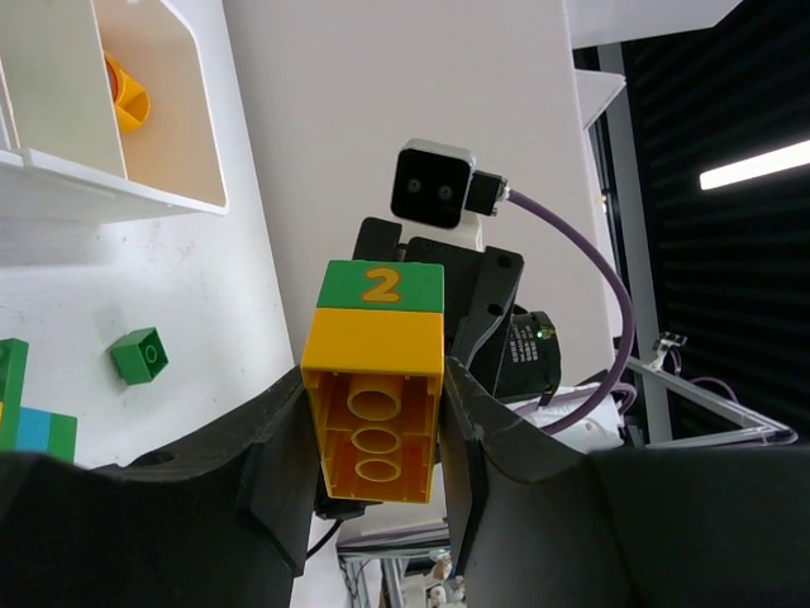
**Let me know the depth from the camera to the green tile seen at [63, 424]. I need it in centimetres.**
25.7 centimetres

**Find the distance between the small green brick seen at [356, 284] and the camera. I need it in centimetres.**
12.8 centimetres

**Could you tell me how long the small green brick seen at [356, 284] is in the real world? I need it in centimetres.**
3.1 centimetres

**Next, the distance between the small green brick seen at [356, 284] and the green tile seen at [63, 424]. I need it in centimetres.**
22.2 centimetres

